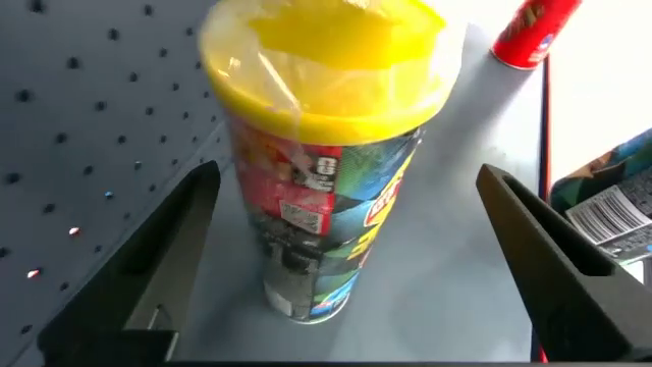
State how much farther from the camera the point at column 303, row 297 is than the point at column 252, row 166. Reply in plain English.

Something like 86mm.

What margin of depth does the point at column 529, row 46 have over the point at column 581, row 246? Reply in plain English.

That's about 330mm.

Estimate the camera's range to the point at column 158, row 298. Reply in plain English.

Somewhere near 82mm.

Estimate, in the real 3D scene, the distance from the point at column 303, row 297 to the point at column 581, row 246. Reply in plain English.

Somewhere around 136mm.

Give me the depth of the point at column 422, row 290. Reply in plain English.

Approximately 261mm.

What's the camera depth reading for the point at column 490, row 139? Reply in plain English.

About 364mm from the camera.

